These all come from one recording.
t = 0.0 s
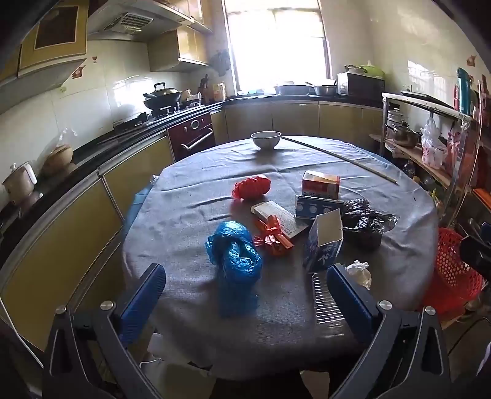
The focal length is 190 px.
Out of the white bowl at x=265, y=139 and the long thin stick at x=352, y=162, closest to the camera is the long thin stick.
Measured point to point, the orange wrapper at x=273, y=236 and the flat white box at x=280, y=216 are 59 mm apart.
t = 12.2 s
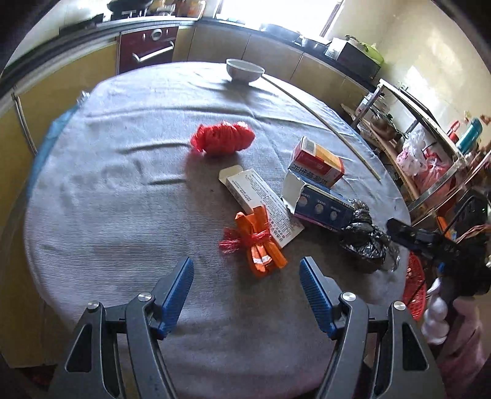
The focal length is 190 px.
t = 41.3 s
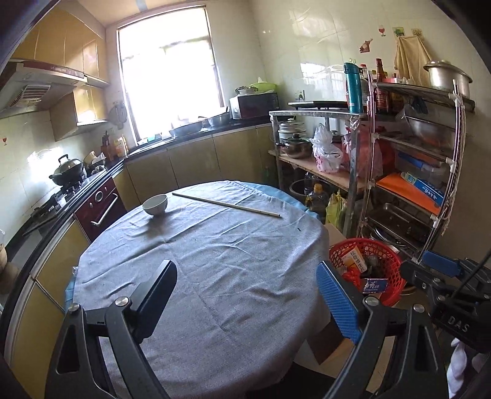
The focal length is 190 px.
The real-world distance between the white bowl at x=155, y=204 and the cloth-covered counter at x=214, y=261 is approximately 422 mm.
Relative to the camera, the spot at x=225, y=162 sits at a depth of 1730 mm.
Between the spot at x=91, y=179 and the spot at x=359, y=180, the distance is 1529 mm.
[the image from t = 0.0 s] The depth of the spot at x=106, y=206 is 484 mm.
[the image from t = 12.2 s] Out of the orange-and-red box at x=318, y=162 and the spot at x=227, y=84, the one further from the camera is the spot at x=227, y=84.
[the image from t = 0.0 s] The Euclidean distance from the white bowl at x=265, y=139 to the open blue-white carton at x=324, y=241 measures 536 mm.
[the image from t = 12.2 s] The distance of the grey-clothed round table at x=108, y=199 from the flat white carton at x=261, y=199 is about 182 mm.
